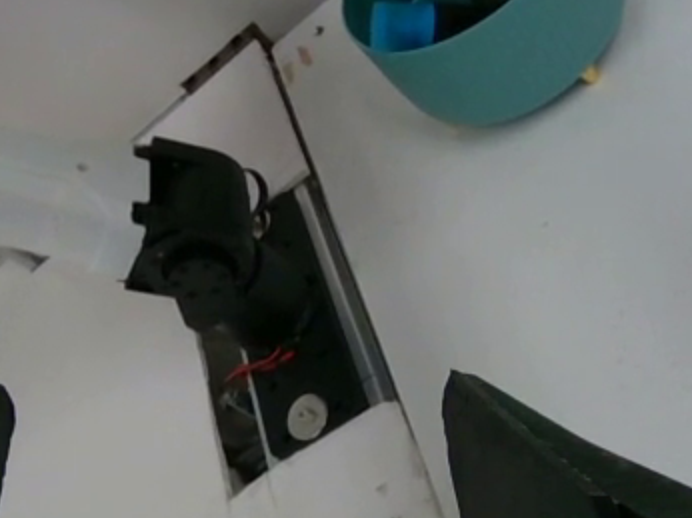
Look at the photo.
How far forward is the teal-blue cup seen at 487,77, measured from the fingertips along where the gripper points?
28.6 cm
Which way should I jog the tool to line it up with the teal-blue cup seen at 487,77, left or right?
right
